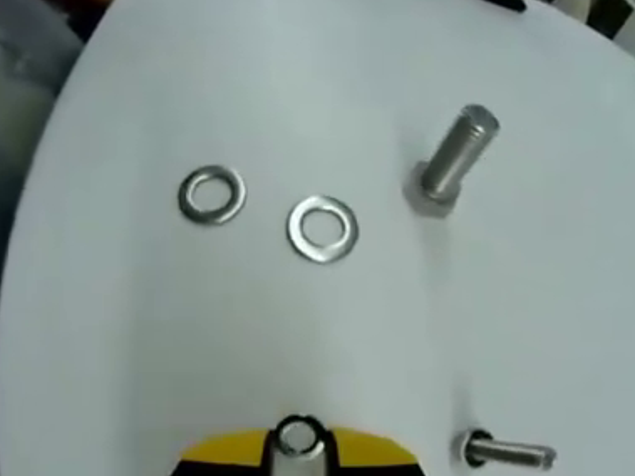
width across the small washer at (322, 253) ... 3.5 centimeters
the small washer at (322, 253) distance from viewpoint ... 16.9 centimeters
